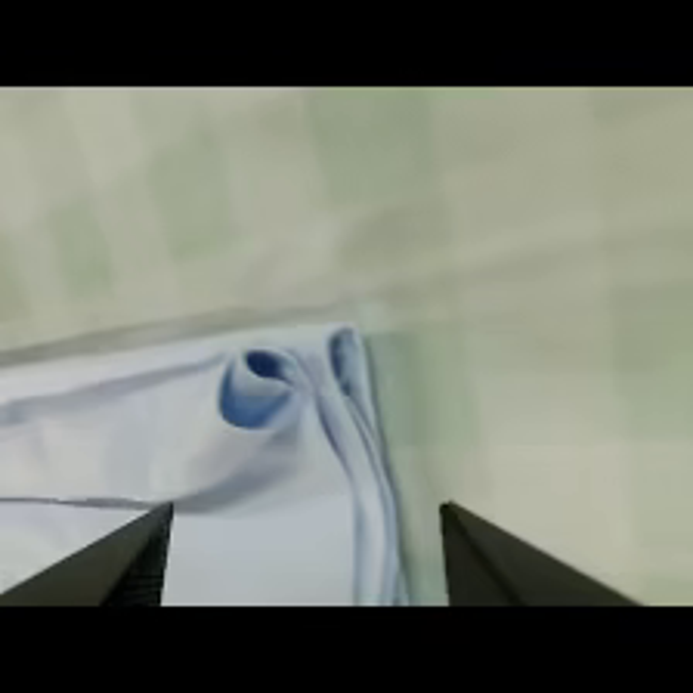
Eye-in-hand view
sensor-to-spot at pixel (348, 369) distance: 24.8cm
camera proximity the spot at pixel (561, 224) vs the spot at pixel (125, 211): the spot at pixel (561, 224)
the spot at pixel (106, 326) distance to camera: 33.5cm
farther one between the spot at pixel (335, 533) and the spot at pixel (657, 542): the spot at pixel (335, 533)
the spot at pixel (109, 388) depth value: 35.0cm
est. distance the spot at pixel (561, 224) to the spot at pixel (335, 533): 14.8cm
the spot at pixel (657, 542) → the spot at pixel (348, 369) length: 10.8cm
